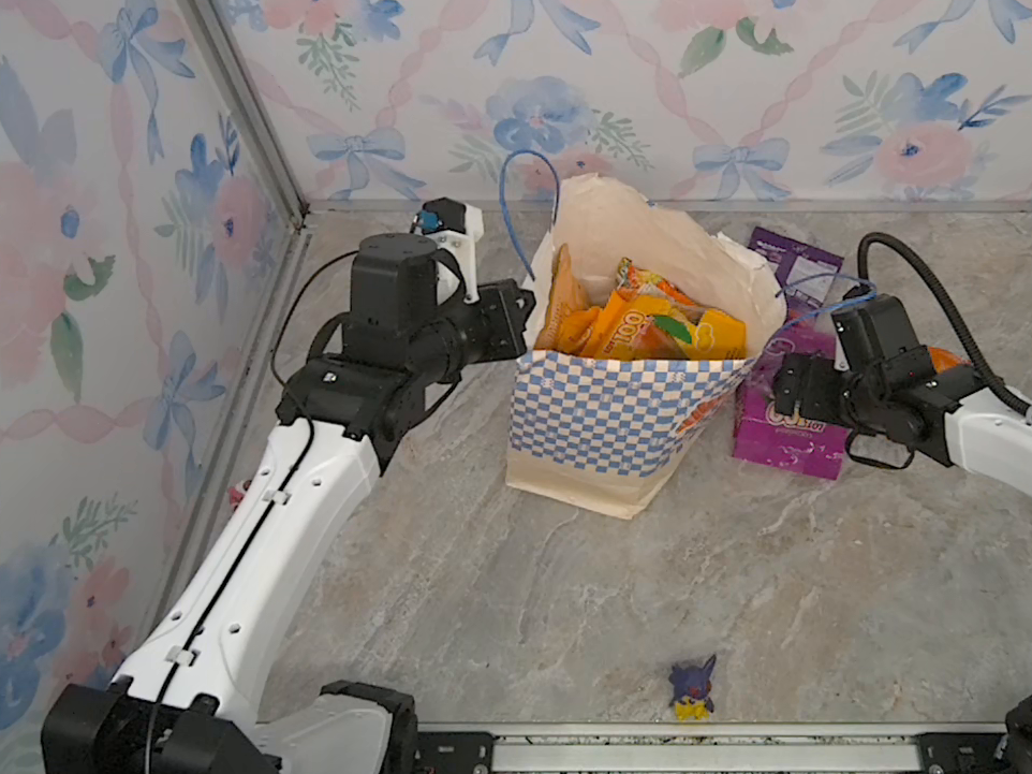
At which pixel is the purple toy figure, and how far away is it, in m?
(691, 686), 0.758 m
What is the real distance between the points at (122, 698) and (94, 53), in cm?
67.9
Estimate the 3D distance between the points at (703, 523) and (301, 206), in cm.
78.7
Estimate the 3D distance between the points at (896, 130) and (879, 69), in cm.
11.2
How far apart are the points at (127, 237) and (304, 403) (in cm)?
47.9
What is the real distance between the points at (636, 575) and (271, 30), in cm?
81.5
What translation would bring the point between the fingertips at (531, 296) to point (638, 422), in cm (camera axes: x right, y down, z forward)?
10.6, 12.4, 0.2
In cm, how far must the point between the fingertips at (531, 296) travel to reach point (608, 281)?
24.2
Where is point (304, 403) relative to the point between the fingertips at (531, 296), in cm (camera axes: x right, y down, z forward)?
-12.1, 6.9, -25.3
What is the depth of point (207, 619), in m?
0.429
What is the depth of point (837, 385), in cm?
81.3
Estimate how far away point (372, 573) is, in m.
0.879
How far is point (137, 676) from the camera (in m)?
0.408
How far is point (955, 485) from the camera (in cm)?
94.8
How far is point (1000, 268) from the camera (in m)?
1.161
